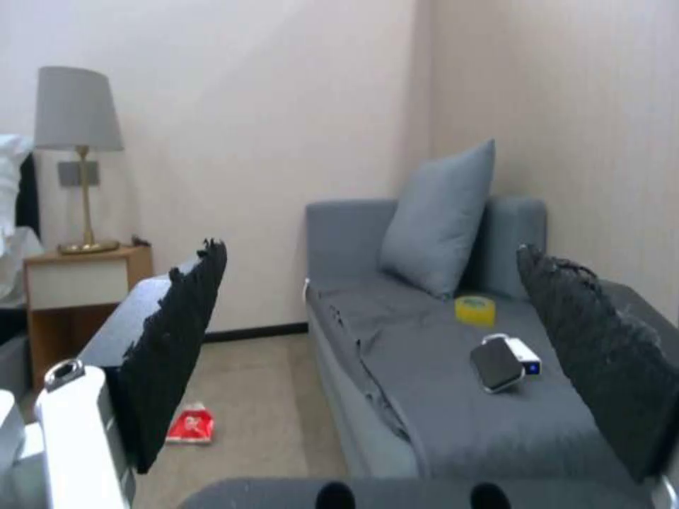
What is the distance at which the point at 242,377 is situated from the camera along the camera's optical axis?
61.16 inches

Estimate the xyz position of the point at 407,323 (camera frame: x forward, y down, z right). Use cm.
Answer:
(105.3, 15.6, 20.8)

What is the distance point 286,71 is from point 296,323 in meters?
1.068

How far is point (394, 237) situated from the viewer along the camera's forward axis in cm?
168.5

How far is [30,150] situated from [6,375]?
82.3cm

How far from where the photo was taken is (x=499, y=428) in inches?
22.51

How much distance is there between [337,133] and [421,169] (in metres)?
0.554

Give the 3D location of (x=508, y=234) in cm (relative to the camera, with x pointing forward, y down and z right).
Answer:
(123.4, -5.8, 61.3)

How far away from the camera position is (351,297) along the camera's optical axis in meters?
1.315

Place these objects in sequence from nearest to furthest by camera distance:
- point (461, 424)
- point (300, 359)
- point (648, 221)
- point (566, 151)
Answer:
point (461, 424), point (648, 221), point (566, 151), point (300, 359)

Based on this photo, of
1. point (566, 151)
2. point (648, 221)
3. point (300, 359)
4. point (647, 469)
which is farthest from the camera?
point (300, 359)

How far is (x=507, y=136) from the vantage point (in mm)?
1434

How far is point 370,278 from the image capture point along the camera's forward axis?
159.8 centimetres

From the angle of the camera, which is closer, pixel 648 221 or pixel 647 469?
pixel 647 469

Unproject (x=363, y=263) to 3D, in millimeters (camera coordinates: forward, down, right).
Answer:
(1861, 31, 130)

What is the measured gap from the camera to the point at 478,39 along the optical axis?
159.1 cm

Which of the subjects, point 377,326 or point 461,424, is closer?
point 461,424

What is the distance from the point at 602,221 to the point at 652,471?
1.205 m

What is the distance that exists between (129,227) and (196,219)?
33.0 centimetres

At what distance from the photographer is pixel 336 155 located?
6.506ft

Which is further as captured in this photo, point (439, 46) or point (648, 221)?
point (439, 46)

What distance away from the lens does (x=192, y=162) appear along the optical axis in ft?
5.984

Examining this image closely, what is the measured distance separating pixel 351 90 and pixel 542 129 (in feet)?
3.452
